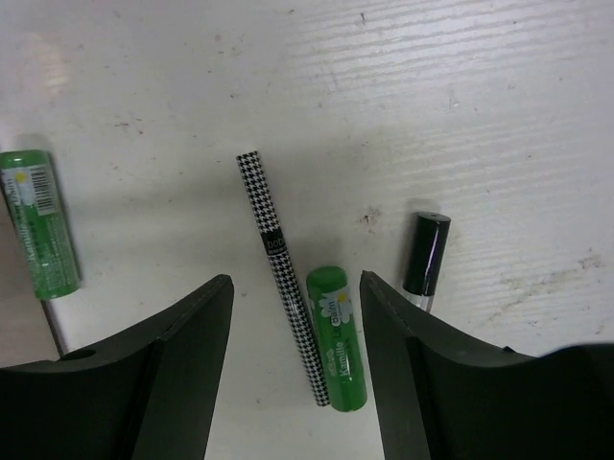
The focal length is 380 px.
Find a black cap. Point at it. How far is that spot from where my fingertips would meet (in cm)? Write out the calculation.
Where the fingertips would meet: at (295, 281), depth ≈ 14.9 cm
Black cap: at (429, 235), depth ≈ 15.4 cm
Forward = object depth - fingertip depth = 15.4 - 14.9 = 0.5 cm
Right of the fingertips ≈ 5.4 cm
Down from the fingertips ≈ -1.8 cm
Total distance = √(forward² + right² + down²) = √(0.5² + 5.4² + (-1.8)²) = 5.7 cm
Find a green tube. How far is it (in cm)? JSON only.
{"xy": [327, 282], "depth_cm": 16.1}
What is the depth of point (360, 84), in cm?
15.2
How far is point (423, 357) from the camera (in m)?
0.070
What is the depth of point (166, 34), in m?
0.153
